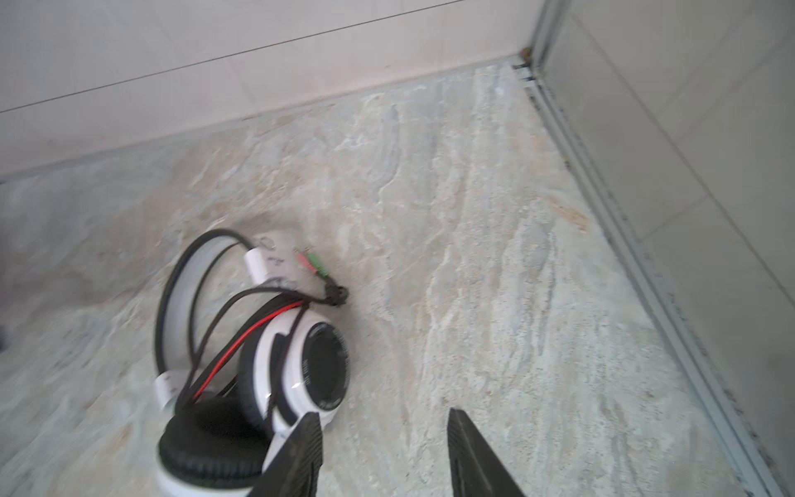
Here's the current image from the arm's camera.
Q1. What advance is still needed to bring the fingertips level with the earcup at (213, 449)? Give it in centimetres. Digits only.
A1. 5.9

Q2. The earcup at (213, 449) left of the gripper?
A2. yep

